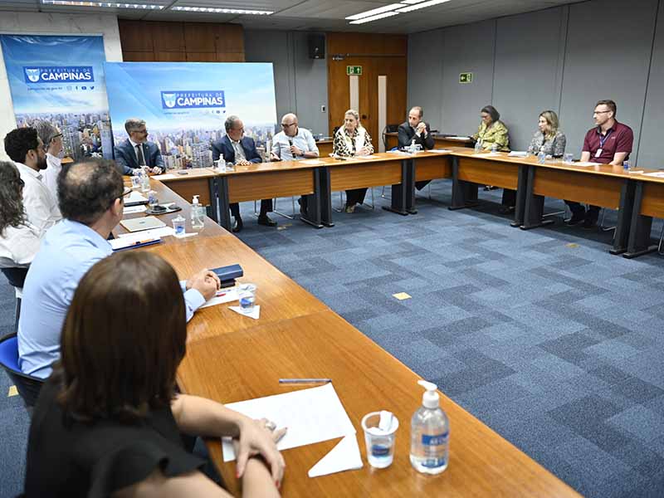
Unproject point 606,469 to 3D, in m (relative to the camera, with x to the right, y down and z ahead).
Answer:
(1.13, 0.91, 2.09)

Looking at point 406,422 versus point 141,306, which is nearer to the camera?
point 141,306

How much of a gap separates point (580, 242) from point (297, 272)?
2951 mm

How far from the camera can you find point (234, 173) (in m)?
5.41

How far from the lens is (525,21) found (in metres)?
7.96

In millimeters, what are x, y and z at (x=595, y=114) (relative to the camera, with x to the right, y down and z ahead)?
(2851, -1450, 5488)

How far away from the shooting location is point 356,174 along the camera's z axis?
6.09 meters

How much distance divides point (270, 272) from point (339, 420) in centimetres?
120

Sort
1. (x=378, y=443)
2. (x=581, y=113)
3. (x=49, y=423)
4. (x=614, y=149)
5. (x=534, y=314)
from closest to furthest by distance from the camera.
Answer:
(x=49, y=423) → (x=378, y=443) → (x=534, y=314) → (x=614, y=149) → (x=581, y=113)

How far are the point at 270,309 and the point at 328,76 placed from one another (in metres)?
8.54

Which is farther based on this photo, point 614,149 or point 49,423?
point 614,149

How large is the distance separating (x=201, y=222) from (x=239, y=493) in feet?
8.02

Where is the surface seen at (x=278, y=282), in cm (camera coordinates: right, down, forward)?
(-24, 15, 230)

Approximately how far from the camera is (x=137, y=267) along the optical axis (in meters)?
0.88

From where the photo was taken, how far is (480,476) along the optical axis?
3.61ft

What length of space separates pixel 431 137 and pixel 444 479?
6.47 m

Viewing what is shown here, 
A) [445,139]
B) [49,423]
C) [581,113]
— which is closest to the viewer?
[49,423]

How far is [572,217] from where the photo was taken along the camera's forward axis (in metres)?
5.95

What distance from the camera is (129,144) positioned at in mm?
5574

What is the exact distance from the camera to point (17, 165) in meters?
3.16

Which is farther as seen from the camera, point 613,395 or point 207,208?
point 207,208

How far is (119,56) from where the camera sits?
7.45 m

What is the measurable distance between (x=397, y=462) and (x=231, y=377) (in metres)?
0.60
